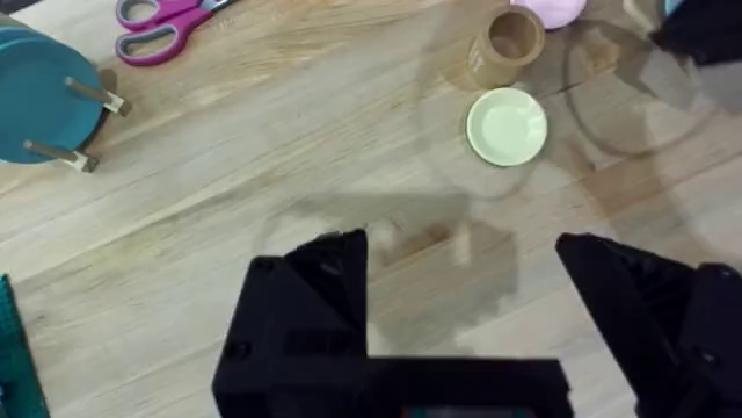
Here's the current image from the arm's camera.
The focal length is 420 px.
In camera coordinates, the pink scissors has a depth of 43 cm.
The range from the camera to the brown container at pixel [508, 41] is 40 cm.
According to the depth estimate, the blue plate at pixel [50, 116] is 39 cm from the camera.
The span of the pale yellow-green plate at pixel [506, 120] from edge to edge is 8 cm.
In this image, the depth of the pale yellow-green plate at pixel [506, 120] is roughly 43 cm.
